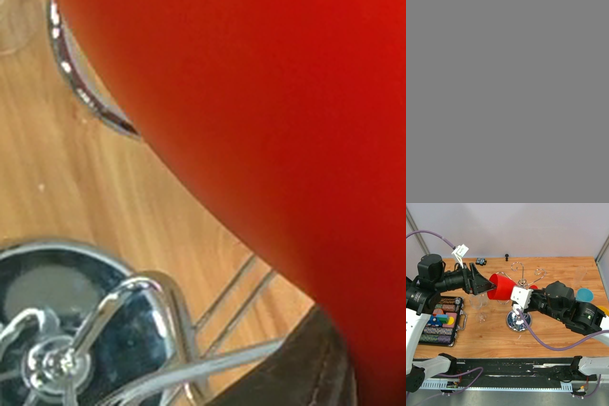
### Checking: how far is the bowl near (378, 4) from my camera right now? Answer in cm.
7.0 centimeters

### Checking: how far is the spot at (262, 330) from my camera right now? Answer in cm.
56.9 centimeters

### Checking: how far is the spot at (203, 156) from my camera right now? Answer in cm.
8.8 centimeters

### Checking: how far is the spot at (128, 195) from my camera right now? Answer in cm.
54.5 centimeters

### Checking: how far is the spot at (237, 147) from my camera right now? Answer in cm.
8.4 centimeters

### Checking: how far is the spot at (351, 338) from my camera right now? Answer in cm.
10.2 centimeters

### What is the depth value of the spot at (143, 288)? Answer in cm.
51.6 centimeters

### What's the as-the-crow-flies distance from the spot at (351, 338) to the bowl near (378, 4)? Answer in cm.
4.7 centimeters

